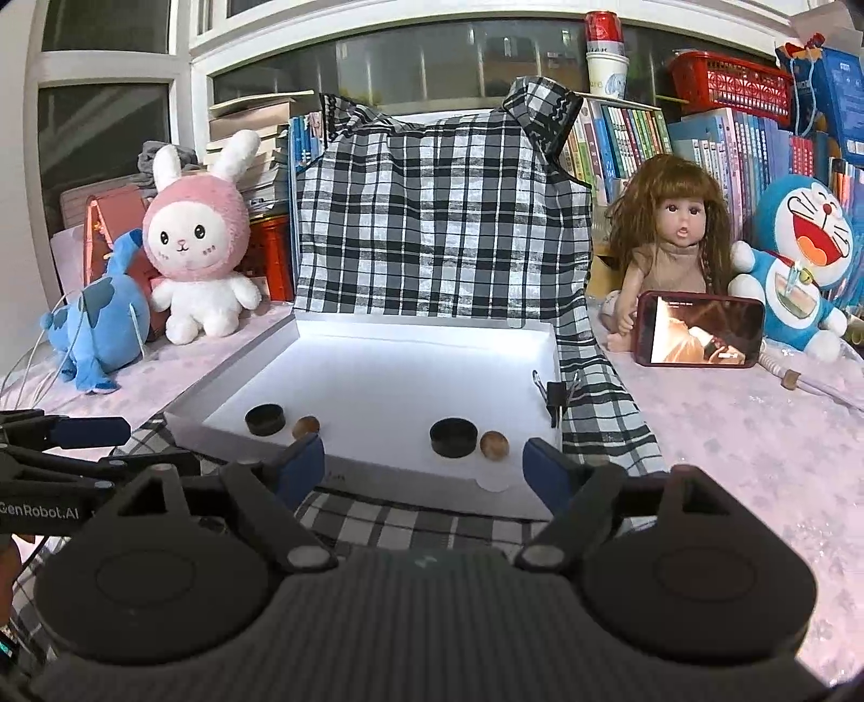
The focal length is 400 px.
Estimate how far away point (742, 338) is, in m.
0.35
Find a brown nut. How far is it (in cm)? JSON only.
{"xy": [493, 442], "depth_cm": 27.0}
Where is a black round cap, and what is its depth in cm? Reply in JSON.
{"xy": [454, 437], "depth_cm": 28.4}
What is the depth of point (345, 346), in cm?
45.1
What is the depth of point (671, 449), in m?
0.27
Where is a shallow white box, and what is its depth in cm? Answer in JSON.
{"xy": [376, 378], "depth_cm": 38.4}
